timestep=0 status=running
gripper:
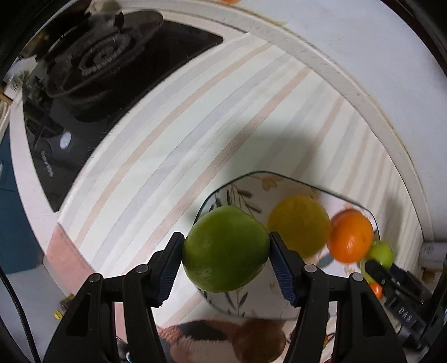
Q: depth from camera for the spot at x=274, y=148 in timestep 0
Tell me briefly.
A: Depth: 0.202 m.
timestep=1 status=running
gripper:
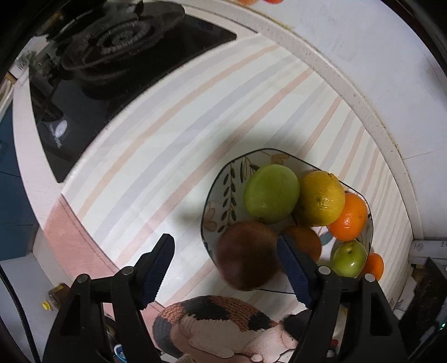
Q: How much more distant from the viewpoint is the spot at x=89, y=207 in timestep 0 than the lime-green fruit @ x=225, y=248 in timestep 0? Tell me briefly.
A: by 0.084 m
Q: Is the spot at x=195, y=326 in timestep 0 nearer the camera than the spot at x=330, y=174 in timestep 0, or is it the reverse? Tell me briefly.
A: The spot at x=195, y=326 in timestep 0 is closer.
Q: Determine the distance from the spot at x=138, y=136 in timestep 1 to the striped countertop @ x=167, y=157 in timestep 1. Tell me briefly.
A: ~0.051 m
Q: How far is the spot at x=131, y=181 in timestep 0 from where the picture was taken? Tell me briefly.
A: The spot at x=131, y=181 in timestep 0 sits about 0.182 m away.
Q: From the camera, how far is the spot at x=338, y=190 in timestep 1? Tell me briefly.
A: Its depth is about 0.151 m.
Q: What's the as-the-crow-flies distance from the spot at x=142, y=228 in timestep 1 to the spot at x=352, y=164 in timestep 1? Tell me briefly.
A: approx 0.342 m
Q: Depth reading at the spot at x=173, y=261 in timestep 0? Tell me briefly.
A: 0.087 m.
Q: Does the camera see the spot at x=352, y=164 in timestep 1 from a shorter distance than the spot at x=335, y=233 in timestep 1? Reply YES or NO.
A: NO
